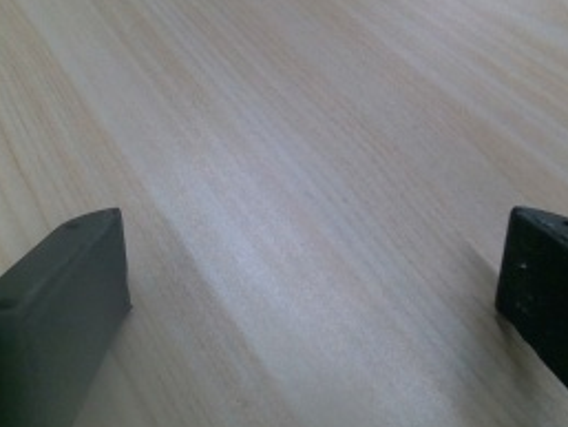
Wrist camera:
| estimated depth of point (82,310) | 7.3 centimeters |
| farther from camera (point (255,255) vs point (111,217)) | Point (255,255) |
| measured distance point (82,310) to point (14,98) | 8.5 centimeters |
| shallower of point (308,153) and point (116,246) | Point (116,246) |
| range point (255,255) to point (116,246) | 3.4 centimeters |
